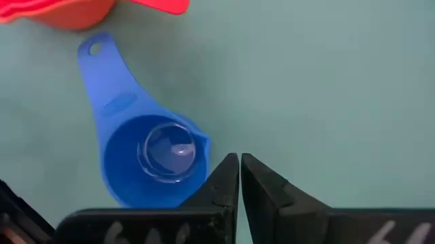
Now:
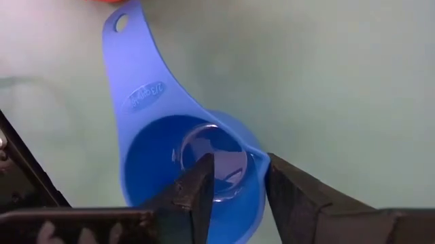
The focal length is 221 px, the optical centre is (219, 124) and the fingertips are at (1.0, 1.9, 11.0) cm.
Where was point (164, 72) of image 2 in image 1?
[132, 87]
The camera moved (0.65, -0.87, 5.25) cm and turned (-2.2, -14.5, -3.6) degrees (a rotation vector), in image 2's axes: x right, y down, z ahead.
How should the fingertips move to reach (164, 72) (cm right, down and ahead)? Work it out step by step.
In image 1: (132, 87)
Lens distortion: small
Without the rotation = (132, 87) rotated by (2.2, 14.5, 3.6) degrees = (194, 77)
Parallax in x = 194 − 164 = 30 px
Pixels from centre = 194 − 219 = -25 px
Depth = (focal length × move right − pixels from centre × move ahead) ÷ parallax = (221 × 0.65 − (-25) × 5.25) ÷ 30 = (143.65 − (-131.25)) ÷ 30 = 274.9 ÷ 30 = 9.2 cm
Right of the camera = (x − centre x) × depth ÷ focal length = (164 − 219) × 9.2 ÷ 221 = -2.3 cm
Down from the camera = (y − centre y) × depth ÷ focal length = (72 − 124) × 9.2 ÷ 221 = -2.2 cm
Offset = (right, down, depth) − fingertips = (-2.3, -2.2, 9.2) − (1.0, 1.9, 11.0) = (-3.3, -4.1, -1.8) cm
Between the fingers? no
